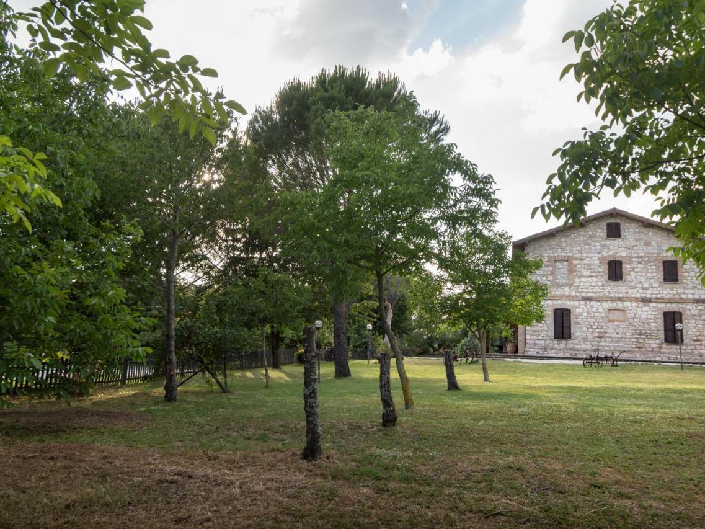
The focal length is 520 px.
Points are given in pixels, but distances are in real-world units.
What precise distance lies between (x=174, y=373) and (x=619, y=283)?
27.4m

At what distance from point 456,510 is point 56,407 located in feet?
34.8

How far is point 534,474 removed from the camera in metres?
5.78

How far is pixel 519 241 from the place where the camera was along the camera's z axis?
107 feet

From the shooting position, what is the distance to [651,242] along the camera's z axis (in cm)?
3126

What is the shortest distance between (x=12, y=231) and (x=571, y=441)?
321 inches

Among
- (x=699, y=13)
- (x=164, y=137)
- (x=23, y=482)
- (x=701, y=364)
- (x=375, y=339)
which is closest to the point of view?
(x=699, y=13)

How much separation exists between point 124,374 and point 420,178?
41.9 ft

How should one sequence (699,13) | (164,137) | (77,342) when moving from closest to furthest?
(699,13), (77,342), (164,137)

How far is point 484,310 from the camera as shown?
55.0ft

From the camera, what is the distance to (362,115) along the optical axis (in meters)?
11.3

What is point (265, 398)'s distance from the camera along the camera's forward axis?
45.5 ft

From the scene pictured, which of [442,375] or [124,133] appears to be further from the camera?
[442,375]

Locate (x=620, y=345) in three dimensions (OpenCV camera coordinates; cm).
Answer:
(1599, 480, 3098)

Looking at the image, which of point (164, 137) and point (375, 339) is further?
point (375, 339)

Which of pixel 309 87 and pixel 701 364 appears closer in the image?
pixel 309 87

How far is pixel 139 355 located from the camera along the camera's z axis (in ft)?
23.5

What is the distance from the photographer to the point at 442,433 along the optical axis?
26.9 feet

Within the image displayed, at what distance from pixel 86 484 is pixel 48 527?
1.13 meters

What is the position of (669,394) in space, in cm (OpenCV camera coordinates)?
(864, 353, 1421)

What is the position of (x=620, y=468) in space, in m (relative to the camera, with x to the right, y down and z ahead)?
(3.13, 2.38, 6.06)

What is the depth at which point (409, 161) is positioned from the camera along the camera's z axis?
1016cm

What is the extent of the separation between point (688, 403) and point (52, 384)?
511 inches
